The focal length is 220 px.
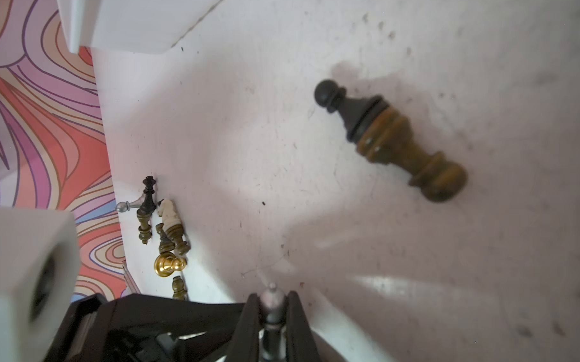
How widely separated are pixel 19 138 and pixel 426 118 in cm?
74.5

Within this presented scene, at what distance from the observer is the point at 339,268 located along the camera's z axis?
0.100m

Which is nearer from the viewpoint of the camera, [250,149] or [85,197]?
[250,149]

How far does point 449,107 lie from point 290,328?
8.0 cm

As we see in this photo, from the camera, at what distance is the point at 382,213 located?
0.083 metres

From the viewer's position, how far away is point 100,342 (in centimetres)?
9.1

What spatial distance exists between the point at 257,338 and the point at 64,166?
0.695m

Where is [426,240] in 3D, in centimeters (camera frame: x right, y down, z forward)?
(4.5, 1.8, 7.5)

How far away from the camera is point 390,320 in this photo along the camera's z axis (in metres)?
0.088

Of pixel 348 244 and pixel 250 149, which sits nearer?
pixel 348 244

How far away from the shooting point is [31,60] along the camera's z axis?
1.427 feet

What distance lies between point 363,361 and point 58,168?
72.1 cm

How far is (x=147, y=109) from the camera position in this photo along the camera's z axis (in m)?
0.248

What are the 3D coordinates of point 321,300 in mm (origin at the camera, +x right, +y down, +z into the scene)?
(15, 56, 110)

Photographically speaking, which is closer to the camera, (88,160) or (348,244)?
(348,244)

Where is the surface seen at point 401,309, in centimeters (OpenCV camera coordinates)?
(4.2, 4.5, 8.4)

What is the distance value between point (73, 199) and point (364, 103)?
729 mm

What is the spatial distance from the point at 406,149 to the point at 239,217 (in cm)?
11.0

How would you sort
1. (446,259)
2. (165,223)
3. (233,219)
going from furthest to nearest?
(165,223) > (233,219) > (446,259)

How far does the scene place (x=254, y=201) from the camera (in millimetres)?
131

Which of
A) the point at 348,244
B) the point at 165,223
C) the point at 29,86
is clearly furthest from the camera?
the point at 29,86

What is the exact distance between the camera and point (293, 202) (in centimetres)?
11.0

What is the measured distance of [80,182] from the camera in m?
0.513
